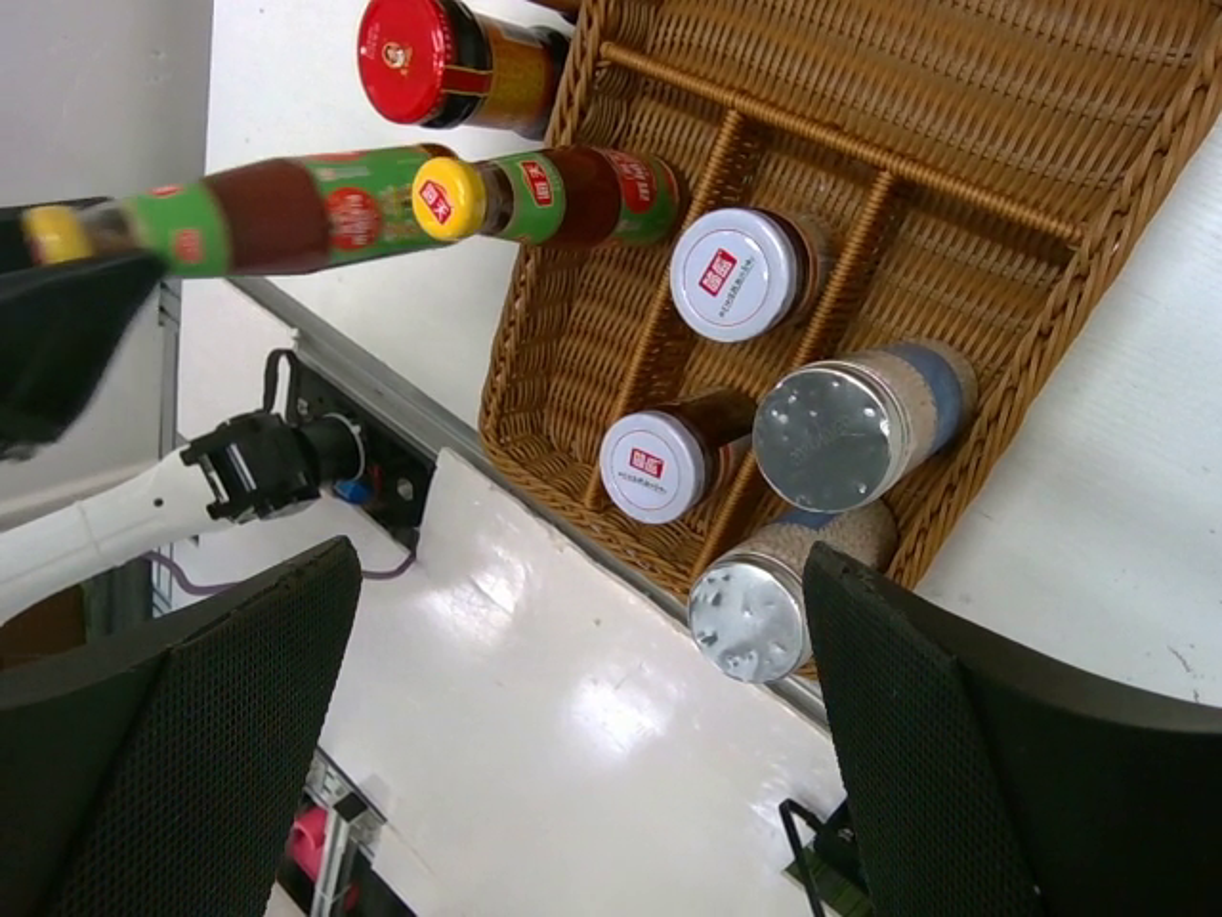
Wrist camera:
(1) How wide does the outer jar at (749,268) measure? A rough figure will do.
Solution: 0.08m
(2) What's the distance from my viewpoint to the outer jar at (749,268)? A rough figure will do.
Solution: 0.34m
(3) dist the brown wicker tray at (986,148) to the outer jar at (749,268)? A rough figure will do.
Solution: 0.14m
